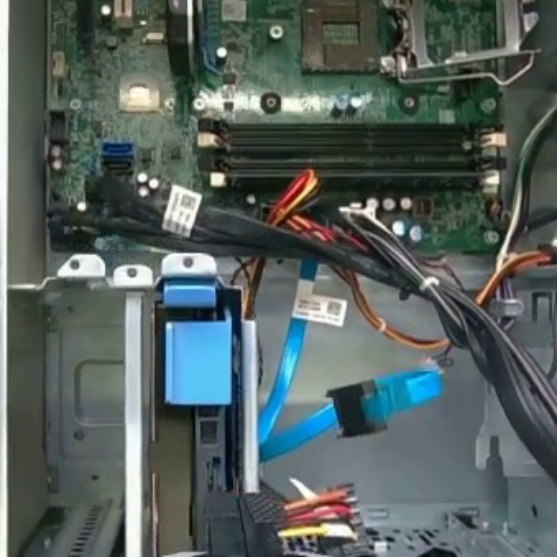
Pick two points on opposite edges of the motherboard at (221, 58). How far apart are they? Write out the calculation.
Physical span ≈ 23.7 cm
Opposite edges: (52, 57), (504, 62)
Span in pixels = √((504 − 52)² + (62 − 57)²) = 452 px
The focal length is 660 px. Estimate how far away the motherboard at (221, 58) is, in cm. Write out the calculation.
Distance from the camera = focal length × physical span / span in pixels = 660 × 23.7 / 452 = 34.6 cm
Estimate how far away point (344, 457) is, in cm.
36.3
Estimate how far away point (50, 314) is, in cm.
36.1
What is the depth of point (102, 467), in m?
0.359
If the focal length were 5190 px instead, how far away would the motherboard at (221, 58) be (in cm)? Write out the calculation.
Distance from the camera = focal length × physical span / span in pixels = 5190 × 23.7 / 452 = 272.1 cm
